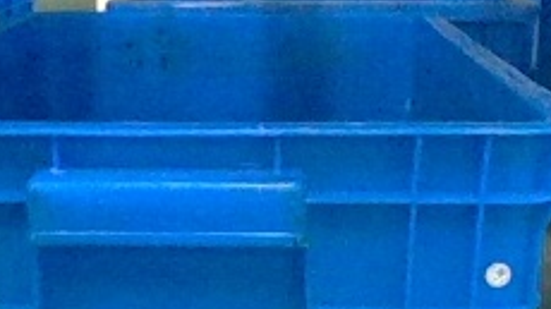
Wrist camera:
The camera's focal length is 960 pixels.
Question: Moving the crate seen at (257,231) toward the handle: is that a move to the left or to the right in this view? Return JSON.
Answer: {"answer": "left"}

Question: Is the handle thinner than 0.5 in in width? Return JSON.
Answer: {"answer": false}

